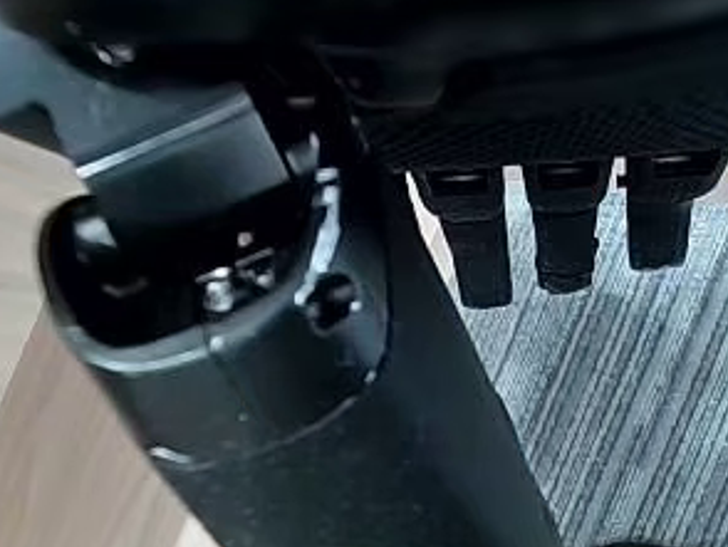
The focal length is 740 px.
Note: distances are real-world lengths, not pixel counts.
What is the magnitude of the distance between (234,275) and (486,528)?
4.3cm

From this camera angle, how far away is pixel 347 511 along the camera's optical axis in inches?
3.11

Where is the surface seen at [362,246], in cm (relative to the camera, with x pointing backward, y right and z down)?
(-7.2, 0.0, -0.2)

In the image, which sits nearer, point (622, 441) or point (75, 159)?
point (75, 159)

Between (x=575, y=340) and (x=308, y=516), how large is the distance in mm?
569

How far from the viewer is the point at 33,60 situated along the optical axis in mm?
68

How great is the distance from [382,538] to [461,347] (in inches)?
0.91

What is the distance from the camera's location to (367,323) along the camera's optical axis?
7.2cm

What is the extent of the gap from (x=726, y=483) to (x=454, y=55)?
0.58m

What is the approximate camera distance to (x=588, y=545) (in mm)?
573

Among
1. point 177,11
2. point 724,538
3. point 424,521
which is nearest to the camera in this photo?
point 177,11

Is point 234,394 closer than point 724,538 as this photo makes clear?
Yes

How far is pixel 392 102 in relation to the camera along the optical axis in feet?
0.23

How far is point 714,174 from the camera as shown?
0.334 feet

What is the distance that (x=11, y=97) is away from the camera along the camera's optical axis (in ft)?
0.23

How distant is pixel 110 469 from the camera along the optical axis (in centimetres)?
67.2

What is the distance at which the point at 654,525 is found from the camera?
555mm

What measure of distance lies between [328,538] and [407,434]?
1.5cm

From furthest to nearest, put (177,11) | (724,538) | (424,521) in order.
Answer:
1. (724,538)
2. (424,521)
3. (177,11)

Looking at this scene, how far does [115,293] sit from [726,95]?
0.06m

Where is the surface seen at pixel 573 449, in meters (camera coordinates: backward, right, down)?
(-0.596, 0.173, 0.146)

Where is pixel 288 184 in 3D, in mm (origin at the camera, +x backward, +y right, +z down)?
(-69, -6, -8)

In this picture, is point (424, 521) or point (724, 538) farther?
point (724, 538)
